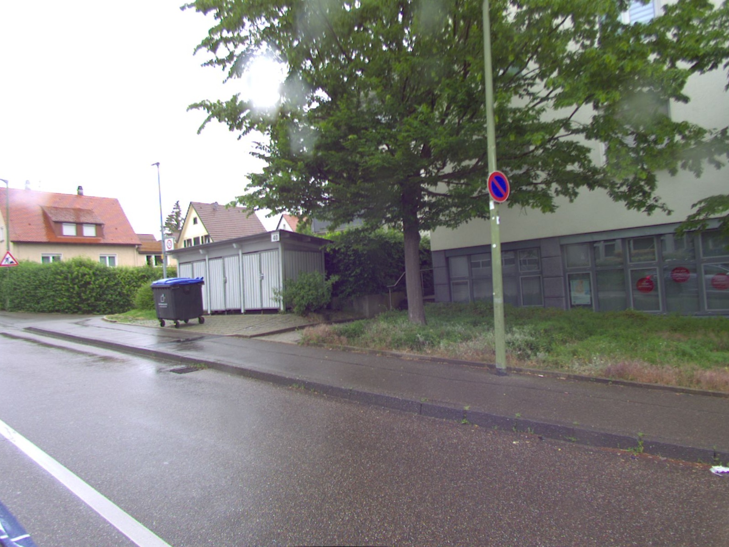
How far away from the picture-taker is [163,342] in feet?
32.7

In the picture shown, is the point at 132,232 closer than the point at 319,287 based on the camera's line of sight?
No

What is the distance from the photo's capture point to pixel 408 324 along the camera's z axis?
351 inches

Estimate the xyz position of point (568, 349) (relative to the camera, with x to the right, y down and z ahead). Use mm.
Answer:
(2908, 1060, 6657)

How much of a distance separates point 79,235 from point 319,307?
37.4m

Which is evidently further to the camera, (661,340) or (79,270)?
(79,270)

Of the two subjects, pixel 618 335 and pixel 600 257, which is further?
pixel 600 257

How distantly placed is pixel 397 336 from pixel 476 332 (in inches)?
57.4

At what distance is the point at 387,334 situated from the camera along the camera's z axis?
8.48 meters

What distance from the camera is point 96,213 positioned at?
43717 mm

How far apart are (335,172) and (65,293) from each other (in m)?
17.9

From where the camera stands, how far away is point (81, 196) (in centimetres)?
4419

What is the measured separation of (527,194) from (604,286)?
5.18 metres

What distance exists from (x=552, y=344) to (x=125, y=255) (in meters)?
44.5

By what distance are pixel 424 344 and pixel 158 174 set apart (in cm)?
1608

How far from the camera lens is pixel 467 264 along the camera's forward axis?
43.8 ft

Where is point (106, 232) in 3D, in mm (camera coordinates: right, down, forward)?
(-24760, -3805, 42572)

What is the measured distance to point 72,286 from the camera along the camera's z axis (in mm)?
20496

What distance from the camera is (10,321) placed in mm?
17601

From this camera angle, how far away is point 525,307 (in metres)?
12.3

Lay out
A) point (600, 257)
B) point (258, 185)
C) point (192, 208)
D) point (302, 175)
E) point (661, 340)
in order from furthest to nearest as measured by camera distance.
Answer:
point (192, 208) > point (600, 257) > point (258, 185) > point (302, 175) > point (661, 340)

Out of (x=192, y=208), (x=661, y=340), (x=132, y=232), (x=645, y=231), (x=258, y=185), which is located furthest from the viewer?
(x=192, y=208)

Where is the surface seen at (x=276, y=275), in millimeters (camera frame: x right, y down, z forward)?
(-2487, 58, 12698)
